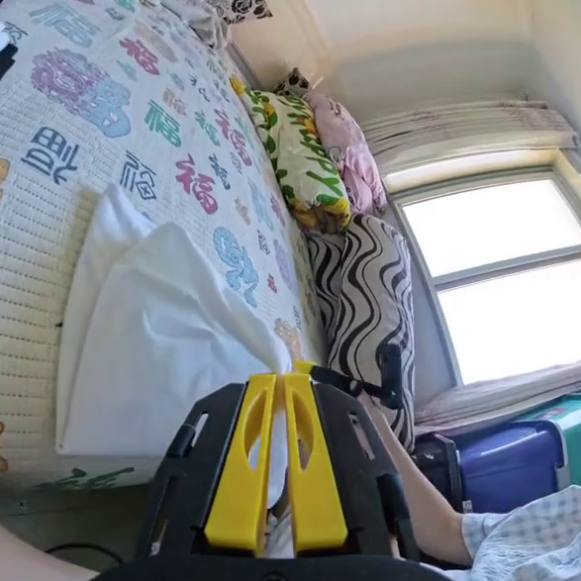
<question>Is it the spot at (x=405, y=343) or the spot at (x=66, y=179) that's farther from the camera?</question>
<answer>the spot at (x=405, y=343)</answer>
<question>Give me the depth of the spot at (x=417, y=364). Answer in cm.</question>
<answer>roughly 111.0 cm</answer>
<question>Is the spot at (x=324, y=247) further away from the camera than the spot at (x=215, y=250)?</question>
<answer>yes</answer>
